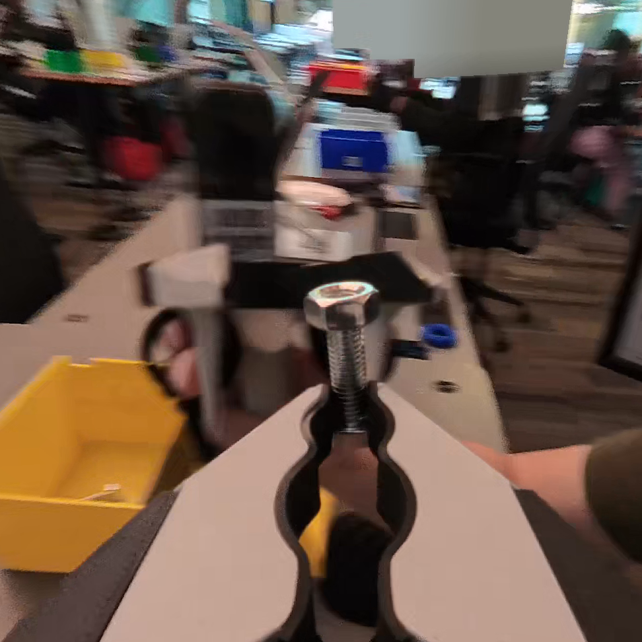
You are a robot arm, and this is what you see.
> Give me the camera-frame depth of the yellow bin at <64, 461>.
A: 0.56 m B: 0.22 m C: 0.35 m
A
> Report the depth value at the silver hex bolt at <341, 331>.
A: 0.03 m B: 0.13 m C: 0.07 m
B
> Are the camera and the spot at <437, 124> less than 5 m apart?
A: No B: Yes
B
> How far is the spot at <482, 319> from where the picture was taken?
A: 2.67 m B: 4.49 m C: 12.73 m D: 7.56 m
A
